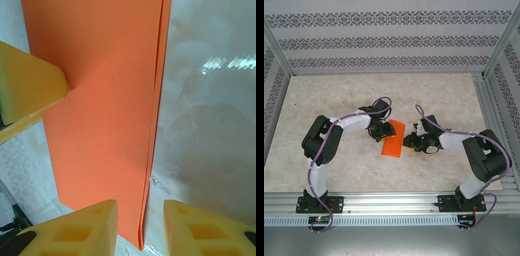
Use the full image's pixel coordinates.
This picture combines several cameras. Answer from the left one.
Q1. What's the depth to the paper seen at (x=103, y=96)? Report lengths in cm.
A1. Roughly 12.0 cm.

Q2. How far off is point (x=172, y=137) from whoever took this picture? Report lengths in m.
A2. Roughly 0.092 m.

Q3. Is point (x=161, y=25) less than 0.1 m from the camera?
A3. Yes.

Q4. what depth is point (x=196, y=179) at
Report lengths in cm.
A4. Roughly 8.8 cm.

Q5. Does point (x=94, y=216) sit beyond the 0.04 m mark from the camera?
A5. Yes.

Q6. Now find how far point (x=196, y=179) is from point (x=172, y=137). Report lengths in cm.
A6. Roughly 2.0 cm.

